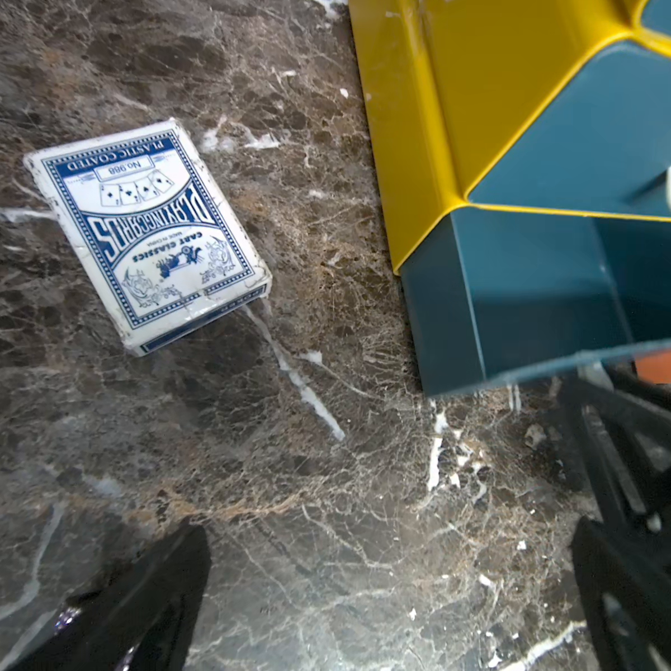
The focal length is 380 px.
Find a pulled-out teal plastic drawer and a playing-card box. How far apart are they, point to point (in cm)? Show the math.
Pulled-out teal plastic drawer: pixel (537, 294), depth ~ 25.4 cm
Playing-card box: pixel (172, 261), depth ~ 16.8 cm
Difference across the image ~ 19.8 cm
Depth difference = 25.4 - 16.8 = 8.6 cm
Straight-line distance = sqrt(difference across the image**2 + depth difference**2) = sqrt(19.8**2 + 8.6**2) = 21.6 cm
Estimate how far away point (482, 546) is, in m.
0.202
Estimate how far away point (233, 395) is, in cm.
17.9
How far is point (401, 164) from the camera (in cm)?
20.2
